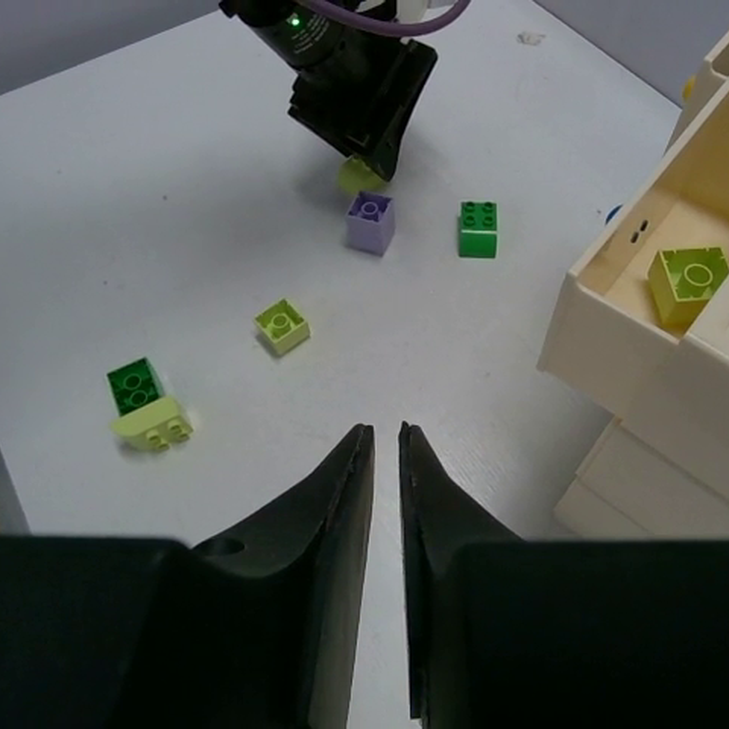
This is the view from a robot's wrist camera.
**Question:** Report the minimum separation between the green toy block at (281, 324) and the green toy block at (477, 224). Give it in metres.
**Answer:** 0.15

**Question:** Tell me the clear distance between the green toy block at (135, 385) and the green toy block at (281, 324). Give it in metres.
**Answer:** 0.08

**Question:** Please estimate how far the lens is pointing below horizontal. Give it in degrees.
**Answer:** 61

